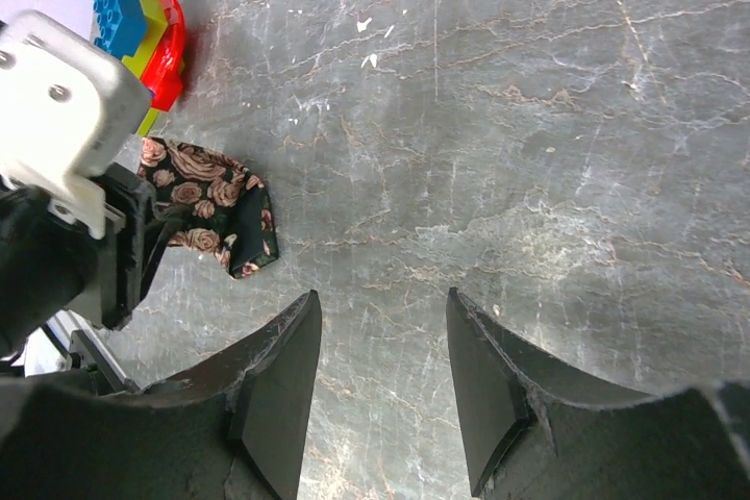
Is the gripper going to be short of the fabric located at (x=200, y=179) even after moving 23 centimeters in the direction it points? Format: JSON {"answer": false}
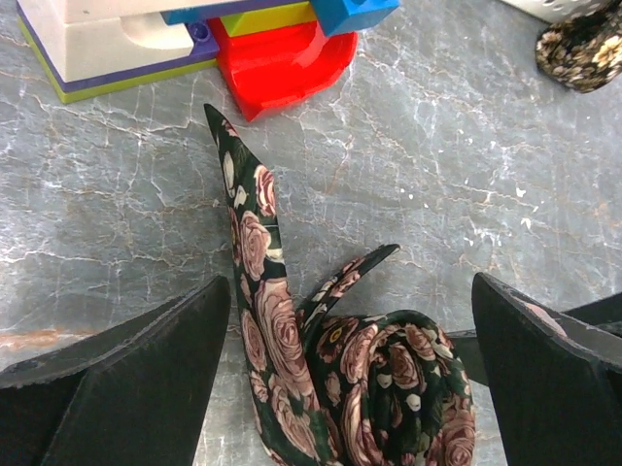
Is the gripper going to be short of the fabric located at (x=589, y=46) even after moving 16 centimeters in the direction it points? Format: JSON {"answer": true}
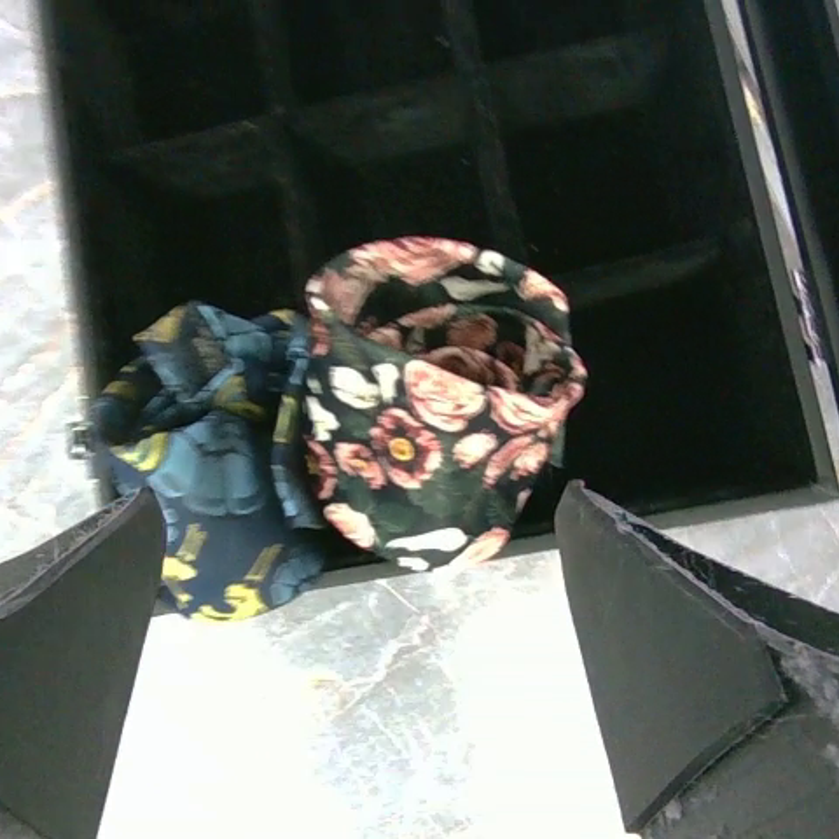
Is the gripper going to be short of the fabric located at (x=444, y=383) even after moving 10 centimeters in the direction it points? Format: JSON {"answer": false}
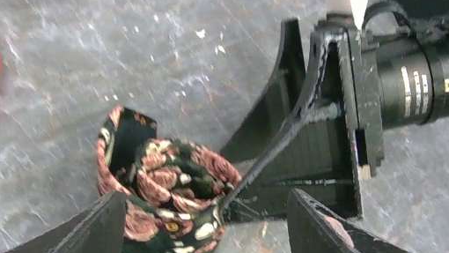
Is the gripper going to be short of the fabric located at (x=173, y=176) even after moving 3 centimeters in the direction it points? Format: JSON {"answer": true}
